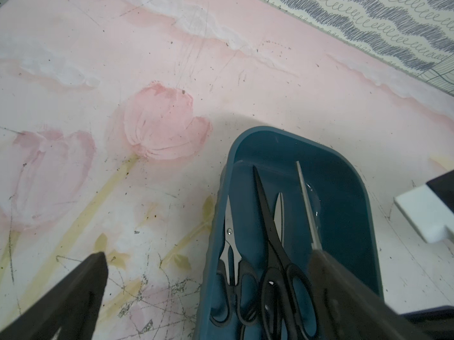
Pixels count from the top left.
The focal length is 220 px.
Tell me how far the end effector's fingertips are from the scissors seen at (242, 268). In mm, please. Answer: Around 160 millimetres.
